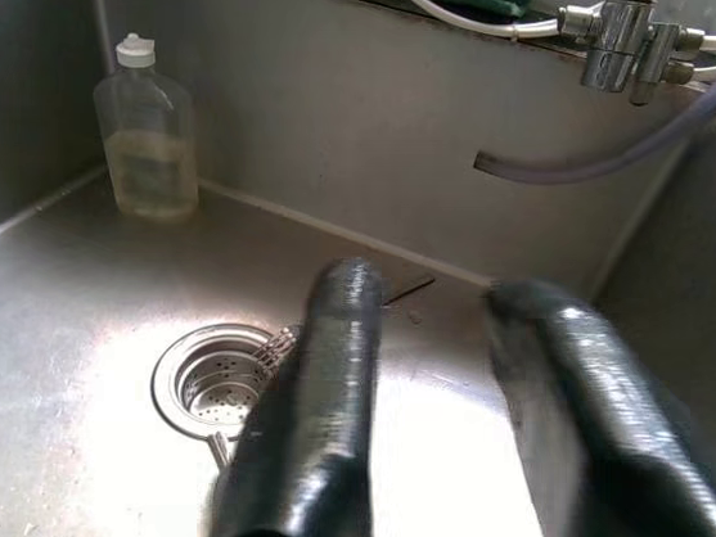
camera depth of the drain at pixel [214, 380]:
16.0 inches
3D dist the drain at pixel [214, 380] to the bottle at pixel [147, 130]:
8.9 inches
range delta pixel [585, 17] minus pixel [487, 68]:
-5.5 inches
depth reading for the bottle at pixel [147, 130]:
17.8 inches
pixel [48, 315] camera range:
16.1 inches
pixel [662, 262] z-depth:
13.0 inches
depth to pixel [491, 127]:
16.3 inches
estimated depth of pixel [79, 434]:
13.5 inches
